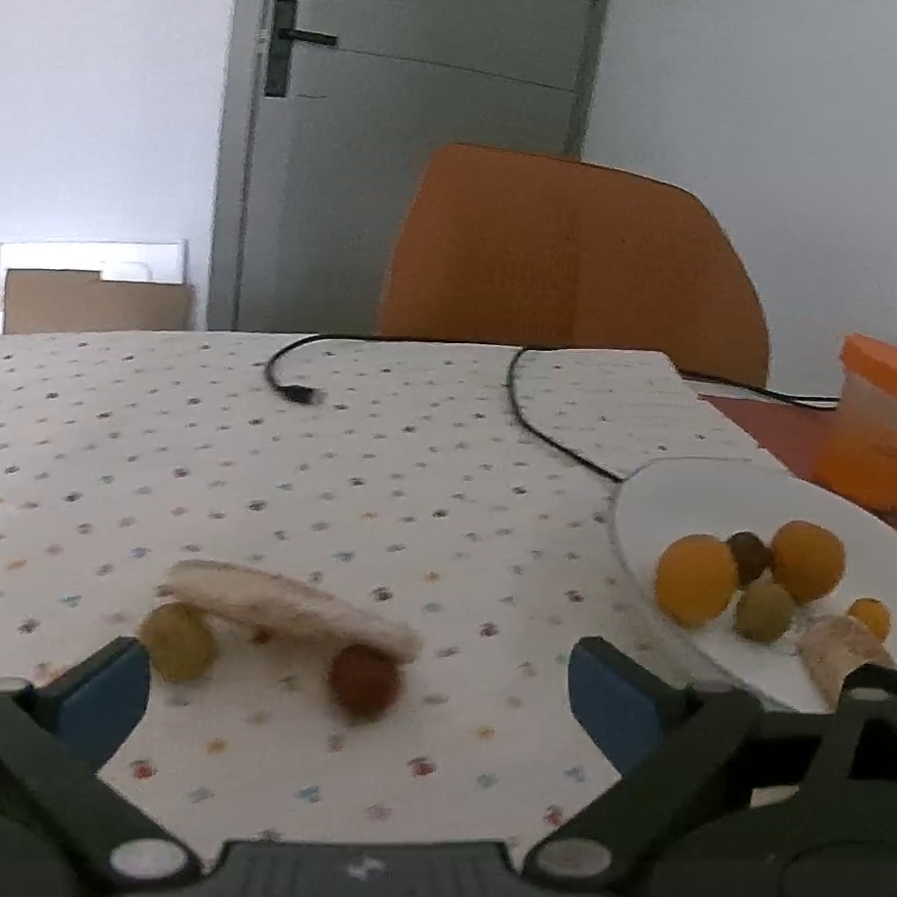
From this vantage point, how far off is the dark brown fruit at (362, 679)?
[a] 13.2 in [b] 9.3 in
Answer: b
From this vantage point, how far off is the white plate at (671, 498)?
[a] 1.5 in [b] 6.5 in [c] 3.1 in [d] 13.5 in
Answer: d
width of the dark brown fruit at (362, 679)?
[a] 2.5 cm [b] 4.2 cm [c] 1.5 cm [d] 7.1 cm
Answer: a
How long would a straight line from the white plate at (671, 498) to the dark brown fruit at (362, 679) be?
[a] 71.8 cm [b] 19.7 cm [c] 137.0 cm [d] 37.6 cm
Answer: b
